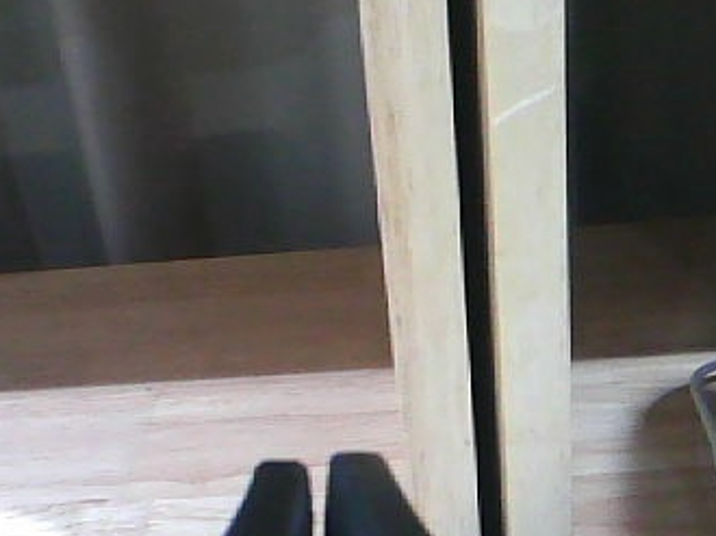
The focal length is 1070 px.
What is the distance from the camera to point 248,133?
2.124 feet

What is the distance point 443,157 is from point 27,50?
46.1 centimetres

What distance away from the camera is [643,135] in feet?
2.060

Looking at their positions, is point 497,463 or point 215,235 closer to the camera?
point 497,463

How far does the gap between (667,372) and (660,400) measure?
21mm

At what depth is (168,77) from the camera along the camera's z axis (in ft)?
2.073

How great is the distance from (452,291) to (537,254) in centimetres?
2.2

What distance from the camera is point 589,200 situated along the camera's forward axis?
642mm

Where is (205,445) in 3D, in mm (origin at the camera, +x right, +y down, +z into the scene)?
(-60, 70, 419)

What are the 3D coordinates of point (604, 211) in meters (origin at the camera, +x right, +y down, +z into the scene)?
(0.145, -0.033, 0.643)

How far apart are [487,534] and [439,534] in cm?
1.4

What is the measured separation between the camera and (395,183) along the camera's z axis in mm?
235

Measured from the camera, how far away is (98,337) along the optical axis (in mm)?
515

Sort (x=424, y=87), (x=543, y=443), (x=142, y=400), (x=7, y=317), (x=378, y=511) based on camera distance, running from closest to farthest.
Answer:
(x=378, y=511) → (x=424, y=87) → (x=543, y=443) → (x=142, y=400) → (x=7, y=317)

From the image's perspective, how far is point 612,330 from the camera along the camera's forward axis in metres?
0.480

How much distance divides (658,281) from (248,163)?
0.260 meters

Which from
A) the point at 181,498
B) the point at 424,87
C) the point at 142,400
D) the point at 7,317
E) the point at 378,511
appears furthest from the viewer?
the point at 7,317

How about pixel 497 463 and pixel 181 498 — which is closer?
pixel 497 463

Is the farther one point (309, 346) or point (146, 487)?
point (309, 346)

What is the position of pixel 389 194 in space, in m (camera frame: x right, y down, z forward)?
(0.007, -0.016, 0.240)

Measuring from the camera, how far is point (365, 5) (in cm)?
22.0

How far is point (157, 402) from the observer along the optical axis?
17.84 inches

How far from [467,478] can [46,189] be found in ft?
1.509
